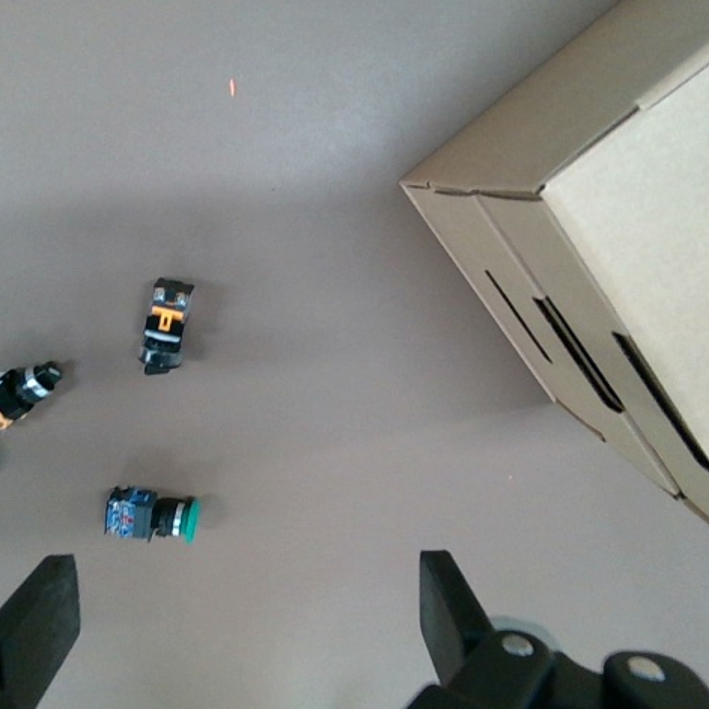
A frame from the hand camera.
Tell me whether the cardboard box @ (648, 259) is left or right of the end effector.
right
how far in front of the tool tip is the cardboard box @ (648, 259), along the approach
2.8 in
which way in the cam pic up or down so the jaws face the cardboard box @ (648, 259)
up
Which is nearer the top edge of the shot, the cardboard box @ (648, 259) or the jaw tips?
the cardboard box @ (648, 259)
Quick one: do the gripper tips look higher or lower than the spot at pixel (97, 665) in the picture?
higher
